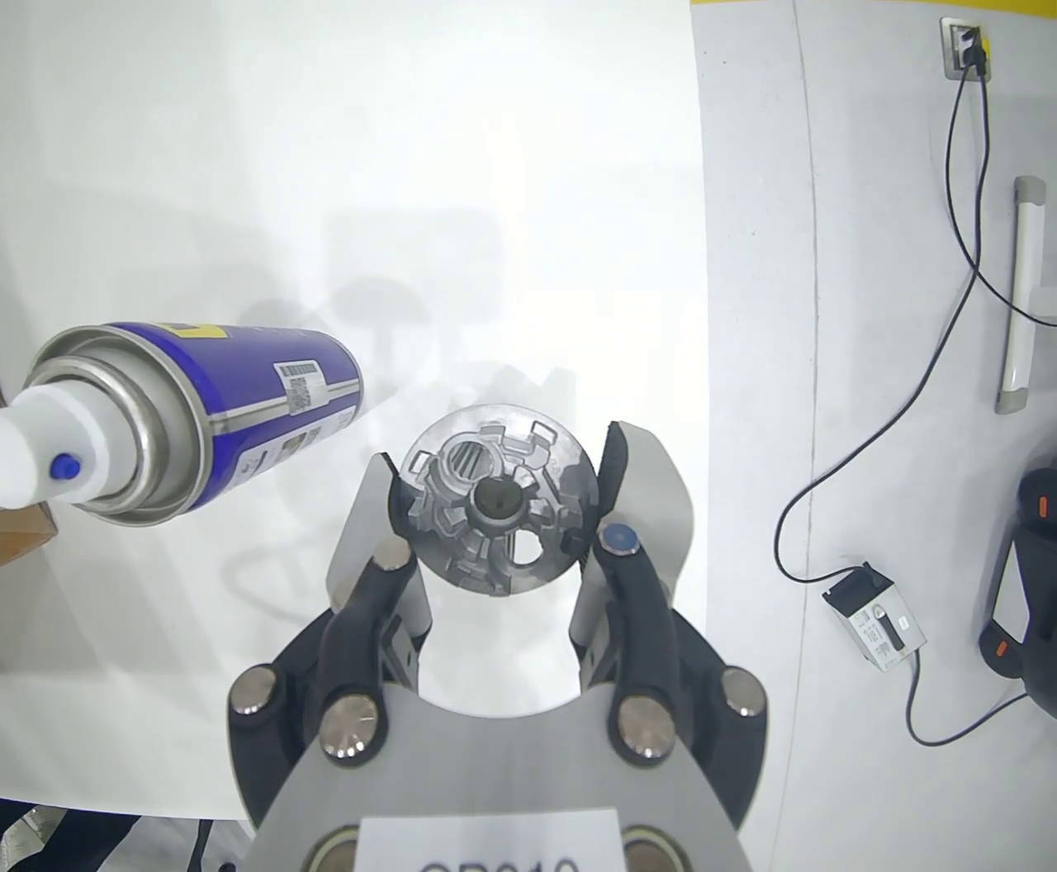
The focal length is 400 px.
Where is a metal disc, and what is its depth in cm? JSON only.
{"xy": [462, 482], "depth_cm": 10.8}
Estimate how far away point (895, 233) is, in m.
0.681
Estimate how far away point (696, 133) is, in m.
0.141
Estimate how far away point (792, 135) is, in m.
0.645
